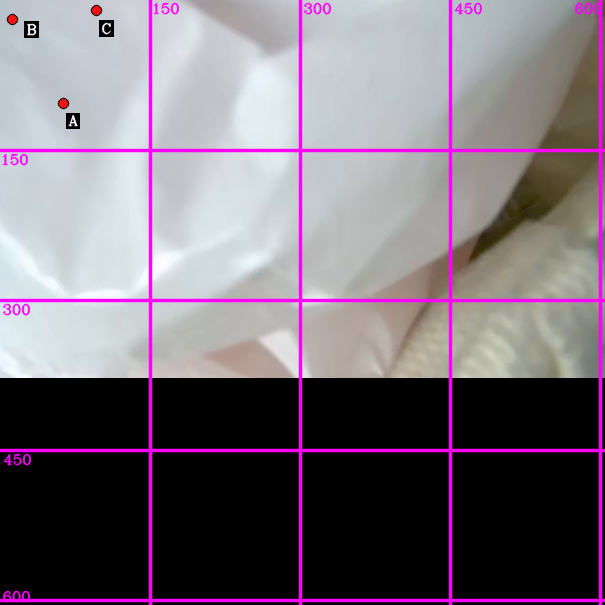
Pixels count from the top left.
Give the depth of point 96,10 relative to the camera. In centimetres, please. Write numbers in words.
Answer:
Six centimetres
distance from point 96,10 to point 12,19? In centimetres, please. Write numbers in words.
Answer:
One centimetre
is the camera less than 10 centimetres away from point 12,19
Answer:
Yes
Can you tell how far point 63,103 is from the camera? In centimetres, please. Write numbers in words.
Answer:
Six centimetres
